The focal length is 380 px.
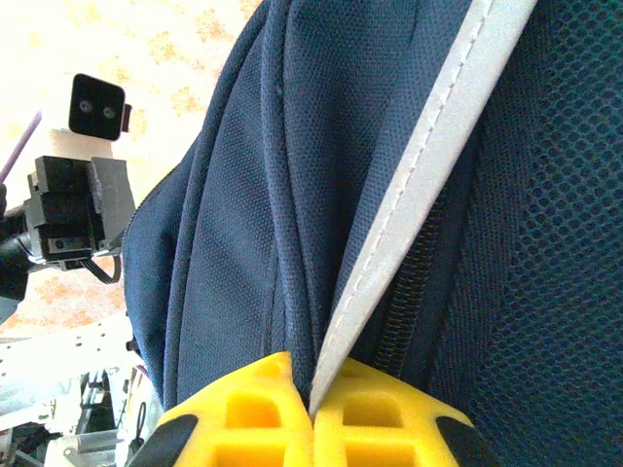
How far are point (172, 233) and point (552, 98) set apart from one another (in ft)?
0.373

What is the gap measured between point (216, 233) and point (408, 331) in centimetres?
5.6

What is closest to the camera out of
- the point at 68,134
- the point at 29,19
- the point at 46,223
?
the point at 46,223

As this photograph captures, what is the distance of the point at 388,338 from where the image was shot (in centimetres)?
8.6

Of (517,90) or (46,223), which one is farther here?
(46,223)

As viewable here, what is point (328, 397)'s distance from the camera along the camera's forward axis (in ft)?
0.227

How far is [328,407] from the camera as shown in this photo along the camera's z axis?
0.066 metres

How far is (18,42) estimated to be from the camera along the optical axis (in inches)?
22.18

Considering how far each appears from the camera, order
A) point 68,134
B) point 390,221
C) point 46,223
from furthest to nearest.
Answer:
point 68,134 → point 46,223 → point 390,221

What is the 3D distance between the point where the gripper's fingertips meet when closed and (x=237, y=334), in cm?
2.3

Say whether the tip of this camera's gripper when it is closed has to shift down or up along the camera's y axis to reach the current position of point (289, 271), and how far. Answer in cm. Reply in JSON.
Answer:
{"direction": "up", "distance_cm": 2.7}

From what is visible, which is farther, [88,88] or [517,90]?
[88,88]

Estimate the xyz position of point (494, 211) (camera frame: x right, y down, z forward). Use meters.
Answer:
(0.041, -0.004, 0.087)

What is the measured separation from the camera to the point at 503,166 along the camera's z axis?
0.085 meters

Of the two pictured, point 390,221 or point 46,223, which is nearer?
point 390,221

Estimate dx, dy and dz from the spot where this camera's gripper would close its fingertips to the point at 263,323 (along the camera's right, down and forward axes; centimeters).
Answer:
(-1.3, -1.2, 0.1)

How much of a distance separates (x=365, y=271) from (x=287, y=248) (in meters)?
0.018

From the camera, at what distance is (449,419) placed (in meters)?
0.063

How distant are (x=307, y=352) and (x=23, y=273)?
33.9 centimetres

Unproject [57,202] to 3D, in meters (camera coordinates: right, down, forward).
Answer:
(-0.165, -0.018, 0.242)

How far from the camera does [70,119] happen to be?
25.9cm

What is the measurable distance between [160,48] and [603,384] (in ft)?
2.475

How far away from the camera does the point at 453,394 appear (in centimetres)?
8.9

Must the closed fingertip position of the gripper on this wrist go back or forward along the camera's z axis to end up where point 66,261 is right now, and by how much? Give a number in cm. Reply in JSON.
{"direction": "forward", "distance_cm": 16.3}

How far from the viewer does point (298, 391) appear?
0.072 m

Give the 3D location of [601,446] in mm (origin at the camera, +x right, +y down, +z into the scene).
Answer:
(65, 49, 86)

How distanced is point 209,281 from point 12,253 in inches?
10.74
